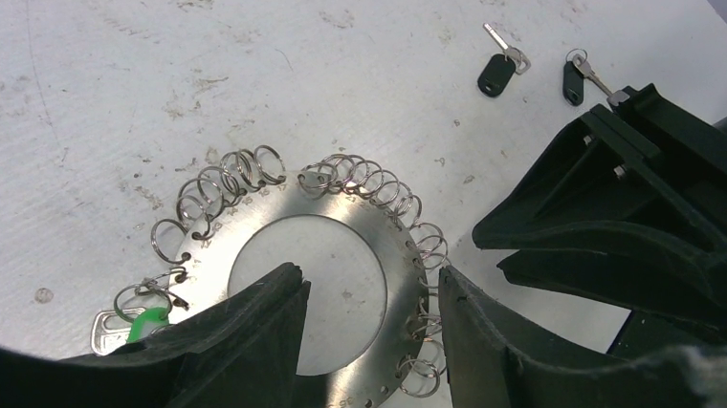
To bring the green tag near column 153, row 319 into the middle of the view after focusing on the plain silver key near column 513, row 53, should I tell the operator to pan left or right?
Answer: left
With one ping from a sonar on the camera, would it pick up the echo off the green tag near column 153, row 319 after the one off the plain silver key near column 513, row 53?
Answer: no
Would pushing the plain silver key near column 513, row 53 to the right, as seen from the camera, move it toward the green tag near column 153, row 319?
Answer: no
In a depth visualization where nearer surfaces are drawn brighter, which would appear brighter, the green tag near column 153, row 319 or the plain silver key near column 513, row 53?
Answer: the green tag
